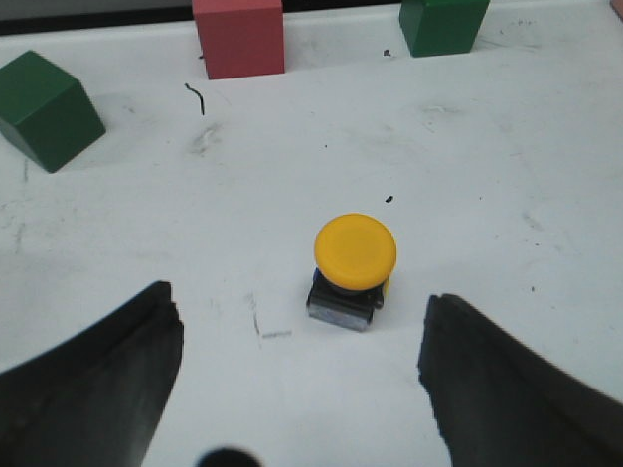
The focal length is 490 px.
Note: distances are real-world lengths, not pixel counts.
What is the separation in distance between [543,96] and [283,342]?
0.268 meters

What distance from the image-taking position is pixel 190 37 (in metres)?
0.385

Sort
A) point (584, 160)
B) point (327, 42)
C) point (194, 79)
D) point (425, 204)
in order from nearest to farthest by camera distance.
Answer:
point (425, 204), point (584, 160), point (194, 79), point (327, 42)

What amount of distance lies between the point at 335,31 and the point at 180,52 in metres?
0.126

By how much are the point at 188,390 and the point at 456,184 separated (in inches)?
8.18

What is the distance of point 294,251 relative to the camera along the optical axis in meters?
0.295

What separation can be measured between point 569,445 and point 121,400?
72 mm

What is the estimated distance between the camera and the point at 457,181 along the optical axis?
326mm

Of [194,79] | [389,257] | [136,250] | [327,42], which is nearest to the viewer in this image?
[389,257]

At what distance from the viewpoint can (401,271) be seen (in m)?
0.291

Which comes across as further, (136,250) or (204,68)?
(204,68)

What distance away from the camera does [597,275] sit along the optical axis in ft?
0.963

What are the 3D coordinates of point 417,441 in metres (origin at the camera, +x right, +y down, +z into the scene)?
(0.052, 0.102, 0.246)

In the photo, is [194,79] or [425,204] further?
[194,79]

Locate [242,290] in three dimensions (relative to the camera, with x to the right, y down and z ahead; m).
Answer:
(-0.039, 0.033, 0.281)

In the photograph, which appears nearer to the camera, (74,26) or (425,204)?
(425,204)

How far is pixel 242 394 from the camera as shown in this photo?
253 mm

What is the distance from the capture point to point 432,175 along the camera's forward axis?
0.327 meters

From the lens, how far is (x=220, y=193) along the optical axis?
315mm

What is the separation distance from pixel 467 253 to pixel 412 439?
0.112m

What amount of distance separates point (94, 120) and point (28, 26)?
144 millimetres

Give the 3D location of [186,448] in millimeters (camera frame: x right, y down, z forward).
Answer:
(-60, 103, 241)

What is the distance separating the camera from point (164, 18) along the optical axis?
398 millimetres
